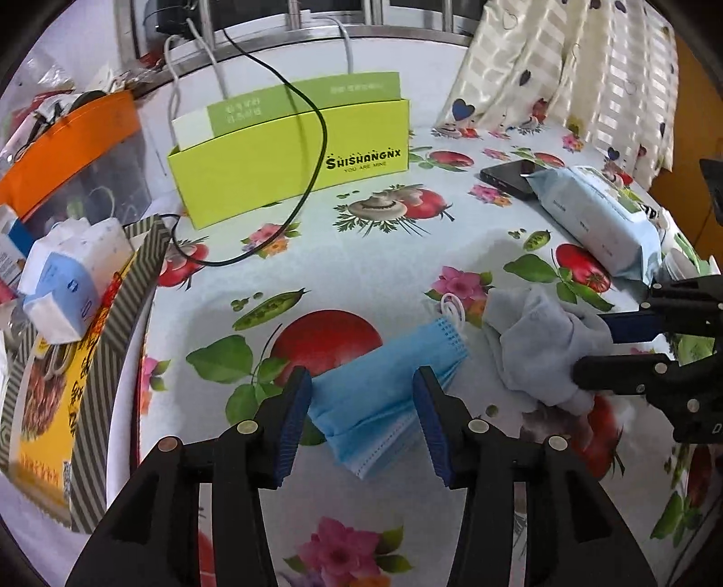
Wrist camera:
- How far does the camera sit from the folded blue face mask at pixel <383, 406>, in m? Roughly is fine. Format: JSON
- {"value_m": 0.12}
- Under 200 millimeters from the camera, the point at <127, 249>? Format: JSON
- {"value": false}
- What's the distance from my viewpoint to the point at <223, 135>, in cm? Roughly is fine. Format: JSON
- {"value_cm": 21}
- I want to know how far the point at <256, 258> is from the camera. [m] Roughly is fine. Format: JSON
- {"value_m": 0.22}
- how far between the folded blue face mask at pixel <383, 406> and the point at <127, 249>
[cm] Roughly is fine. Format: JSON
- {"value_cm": 33}
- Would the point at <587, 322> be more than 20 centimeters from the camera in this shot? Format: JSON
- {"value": false}
